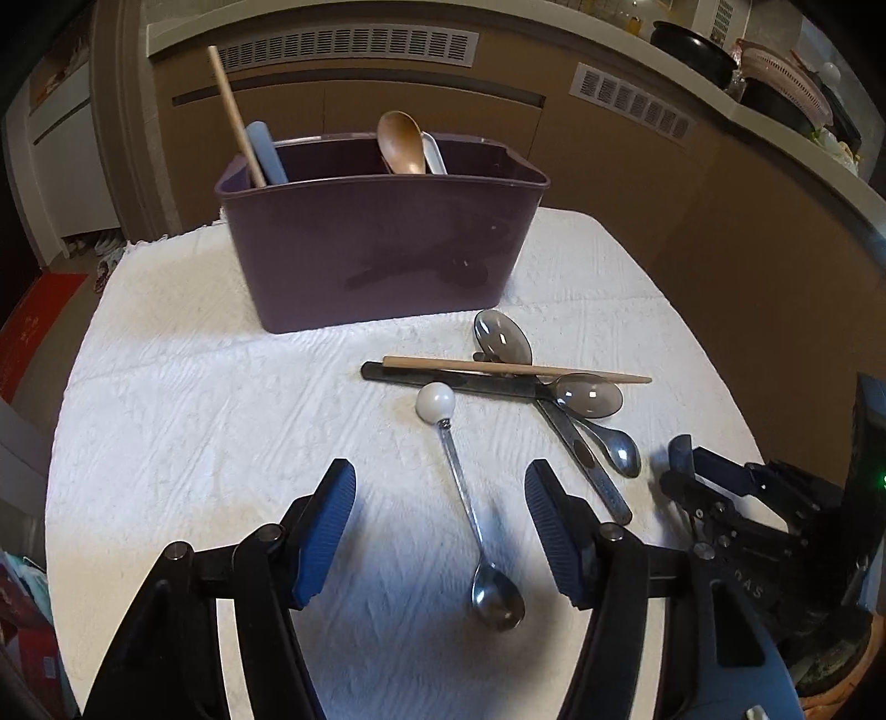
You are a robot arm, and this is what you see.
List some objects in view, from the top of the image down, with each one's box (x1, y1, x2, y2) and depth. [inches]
small metal spoon: [377, 111, 425, 174]; 7.2 in
blue utensil handle: [245, 121, 289, 184]; 6.1 in
purple plastic bin: [215, 133, 549, 333]; 6.7 in
gray translucent spoon: [473, 310, 641, 478]; 8.8 in
wooden chopstick: [383, 356, 652, 384]; 7.8 in
small metal spoon: [416, 383, 526, 631]; 5.5 in

